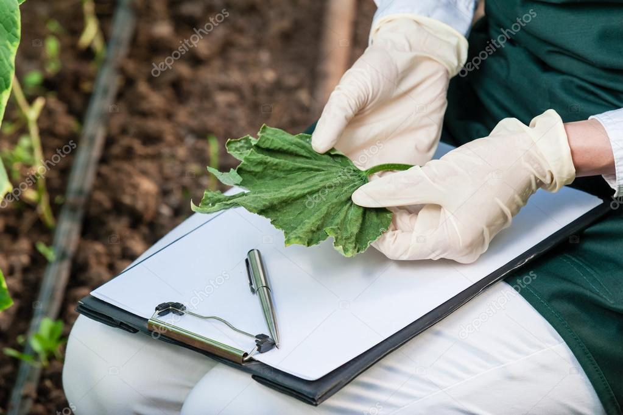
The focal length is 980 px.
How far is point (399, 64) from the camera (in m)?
0.777
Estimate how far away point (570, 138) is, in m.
0.697
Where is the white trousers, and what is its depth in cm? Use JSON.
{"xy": [399, 383], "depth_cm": 66.5}
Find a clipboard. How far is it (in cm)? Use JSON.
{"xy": [360, 359], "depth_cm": 63.9}
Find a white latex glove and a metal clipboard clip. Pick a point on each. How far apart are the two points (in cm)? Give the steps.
White latex glove: pixel (470, 190), depth: about 69.2 cm
Metal clipboard clip: pixel (203, 340), depth: about 64.9 cm
Gap in the image plane: about 21.0 cm
Depth gap = 69.2 - 64.9 = 4.3 cm
Straight-line distance = sqrt(gap in the image plane^2 + depth gap^2) = sqrt(21.0^2 + 4.3^2) = 21.4 cm
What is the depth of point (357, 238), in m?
0.679
